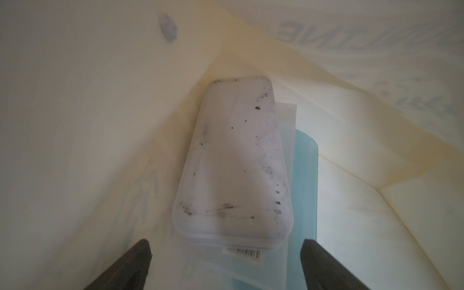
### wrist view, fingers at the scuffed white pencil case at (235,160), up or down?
up

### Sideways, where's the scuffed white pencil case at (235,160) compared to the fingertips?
6 mm right

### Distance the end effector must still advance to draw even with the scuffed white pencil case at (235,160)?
about 42 mm

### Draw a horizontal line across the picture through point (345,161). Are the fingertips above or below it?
below

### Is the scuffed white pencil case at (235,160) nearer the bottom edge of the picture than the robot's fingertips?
no

